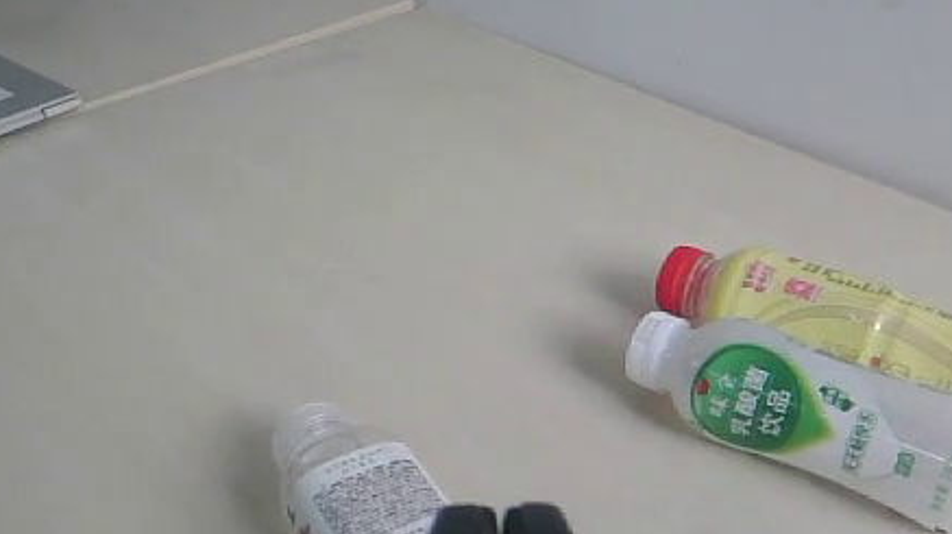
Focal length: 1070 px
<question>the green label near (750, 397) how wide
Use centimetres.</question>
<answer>approximately 5.9cm</answer>
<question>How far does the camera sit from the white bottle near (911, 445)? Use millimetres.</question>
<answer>approximately 486mm</answer>
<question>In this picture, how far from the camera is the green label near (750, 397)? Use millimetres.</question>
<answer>approximately 521mm</answer>
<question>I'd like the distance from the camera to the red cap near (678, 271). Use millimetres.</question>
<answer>approximately 624mm</answer>
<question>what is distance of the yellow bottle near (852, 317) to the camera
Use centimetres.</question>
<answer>approximately 55.7cm</answer>
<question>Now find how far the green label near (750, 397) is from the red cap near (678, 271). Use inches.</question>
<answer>approximately 4.8in</answer>
